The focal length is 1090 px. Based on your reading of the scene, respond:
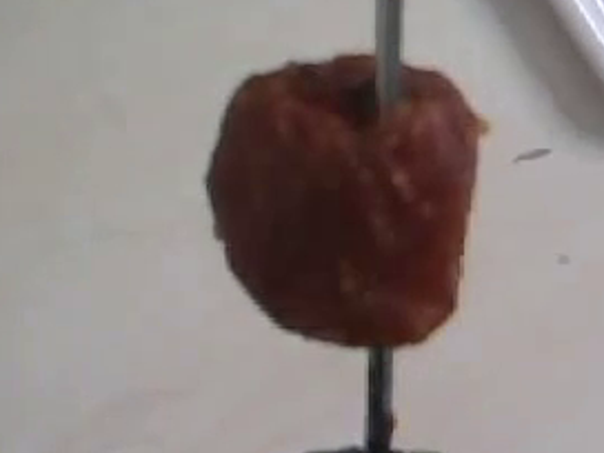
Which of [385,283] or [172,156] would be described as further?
[172,156]

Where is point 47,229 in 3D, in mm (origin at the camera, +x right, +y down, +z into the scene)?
(-55, 1, 241)

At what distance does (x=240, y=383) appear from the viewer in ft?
0.864

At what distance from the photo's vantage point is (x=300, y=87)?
105mm

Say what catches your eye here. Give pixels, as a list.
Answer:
- metal skewer (376, 403)

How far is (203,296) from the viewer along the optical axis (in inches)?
10.15

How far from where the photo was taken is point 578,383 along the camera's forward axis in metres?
0.312

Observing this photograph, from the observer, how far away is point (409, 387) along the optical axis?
0.285 meters

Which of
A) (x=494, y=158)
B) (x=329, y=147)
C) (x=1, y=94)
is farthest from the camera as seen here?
(x=494, y=158)

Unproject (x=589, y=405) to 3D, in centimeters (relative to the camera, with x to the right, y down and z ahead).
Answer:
(8.4, 5.2, 31.5)

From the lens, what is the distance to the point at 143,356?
252mm

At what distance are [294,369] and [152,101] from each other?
2.91 inches

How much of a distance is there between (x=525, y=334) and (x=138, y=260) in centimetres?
11.4

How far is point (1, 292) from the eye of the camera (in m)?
0.237

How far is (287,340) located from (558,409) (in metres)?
0.091

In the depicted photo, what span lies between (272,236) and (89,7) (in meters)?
0.154

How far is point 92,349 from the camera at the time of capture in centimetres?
24.6

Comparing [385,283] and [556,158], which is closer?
[385,283]
